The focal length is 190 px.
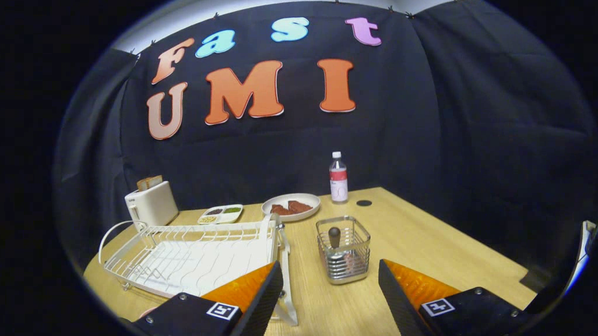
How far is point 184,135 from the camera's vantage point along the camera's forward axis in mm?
759

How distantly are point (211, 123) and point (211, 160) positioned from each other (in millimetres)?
187

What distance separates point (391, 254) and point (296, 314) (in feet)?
0.730

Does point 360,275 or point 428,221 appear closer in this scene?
point 360,275

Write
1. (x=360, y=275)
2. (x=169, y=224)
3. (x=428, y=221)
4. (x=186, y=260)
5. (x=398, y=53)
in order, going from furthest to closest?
(x=398, y=53)
(x=169, y=224)
(x=428, y=221)
(x=186, y=260)
(x=360, y=275)

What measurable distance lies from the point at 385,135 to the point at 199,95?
886 mm

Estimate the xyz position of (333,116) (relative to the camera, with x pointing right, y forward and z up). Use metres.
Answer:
(0.142, 0.784, 0.258)

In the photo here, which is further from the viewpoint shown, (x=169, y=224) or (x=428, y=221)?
(x=169, y=224)

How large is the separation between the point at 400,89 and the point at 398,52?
0.929 ft

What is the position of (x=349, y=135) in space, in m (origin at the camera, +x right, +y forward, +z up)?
(0.214, 0.799, 0.163)

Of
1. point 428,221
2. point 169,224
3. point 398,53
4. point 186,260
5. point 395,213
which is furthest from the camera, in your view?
point 398,53

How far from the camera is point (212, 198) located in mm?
812

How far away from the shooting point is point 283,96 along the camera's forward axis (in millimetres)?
759

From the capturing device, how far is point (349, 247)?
0.789 ft

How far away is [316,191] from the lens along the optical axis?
32.64 inches

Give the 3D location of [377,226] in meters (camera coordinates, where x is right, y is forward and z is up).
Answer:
(0.194, 0.428, -0.166)

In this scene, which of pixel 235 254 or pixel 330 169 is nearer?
pixel 235 254

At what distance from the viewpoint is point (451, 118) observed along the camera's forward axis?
707mm

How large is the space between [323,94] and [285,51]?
313 millimetres

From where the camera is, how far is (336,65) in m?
0.744

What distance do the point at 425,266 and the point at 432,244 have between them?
85mm

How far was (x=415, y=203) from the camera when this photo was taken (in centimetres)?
85.7

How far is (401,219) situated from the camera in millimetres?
434
